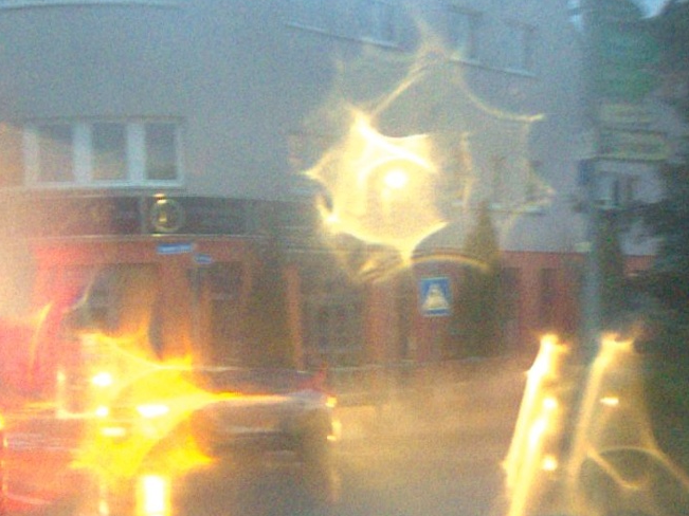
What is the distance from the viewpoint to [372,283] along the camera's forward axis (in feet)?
131

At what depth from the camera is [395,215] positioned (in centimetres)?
4064

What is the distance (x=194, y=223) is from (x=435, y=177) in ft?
38.4

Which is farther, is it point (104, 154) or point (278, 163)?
point (278, 163)

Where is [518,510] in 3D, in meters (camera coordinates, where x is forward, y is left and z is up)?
(14.74, -1.50, -2.08)

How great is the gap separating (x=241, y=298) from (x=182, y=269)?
8.06m

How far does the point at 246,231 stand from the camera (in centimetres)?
3553

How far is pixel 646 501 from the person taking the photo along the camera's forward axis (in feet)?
50.6

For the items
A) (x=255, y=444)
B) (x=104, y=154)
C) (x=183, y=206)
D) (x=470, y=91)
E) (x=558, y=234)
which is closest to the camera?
(x=255, y=444)

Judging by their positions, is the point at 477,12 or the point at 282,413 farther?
the point at 477,12

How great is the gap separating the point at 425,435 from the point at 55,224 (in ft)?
30.0

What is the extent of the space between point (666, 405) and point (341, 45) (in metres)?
23.1

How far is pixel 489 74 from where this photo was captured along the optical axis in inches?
1768

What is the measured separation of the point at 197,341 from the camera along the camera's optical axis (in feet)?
114

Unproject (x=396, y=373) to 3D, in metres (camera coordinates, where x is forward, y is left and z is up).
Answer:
(36.10, -1.10, -2.33)

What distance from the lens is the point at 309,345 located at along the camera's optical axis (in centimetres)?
3792

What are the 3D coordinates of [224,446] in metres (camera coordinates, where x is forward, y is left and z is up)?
(25.83, 1.82, -2.74)

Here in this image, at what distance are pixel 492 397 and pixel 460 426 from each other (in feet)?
5.82

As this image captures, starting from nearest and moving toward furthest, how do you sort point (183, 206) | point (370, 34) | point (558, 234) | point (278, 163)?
point (183, 206)
point (278, 163)
point (370, 34)
point (558, 234)

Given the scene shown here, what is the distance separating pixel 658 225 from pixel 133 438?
34.5 feet

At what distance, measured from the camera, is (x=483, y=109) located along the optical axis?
4440cm

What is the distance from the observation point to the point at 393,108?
4079 centimetres

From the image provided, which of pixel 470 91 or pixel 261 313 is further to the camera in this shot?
pixel 470 91
